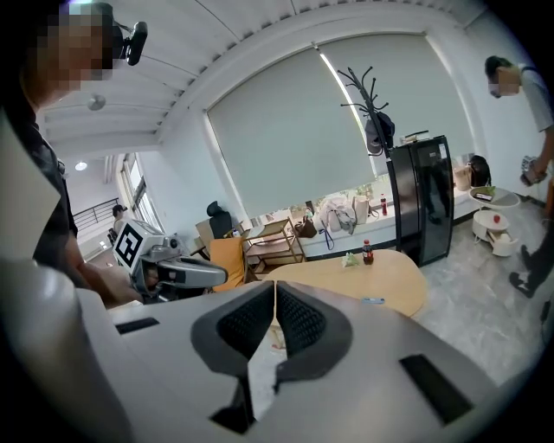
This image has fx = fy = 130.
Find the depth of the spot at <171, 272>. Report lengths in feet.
The depth is 0.5 feet.
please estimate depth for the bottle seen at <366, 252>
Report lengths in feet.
Close to 2.1 feet.
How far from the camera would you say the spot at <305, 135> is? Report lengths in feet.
Maybe 4.3 feet.
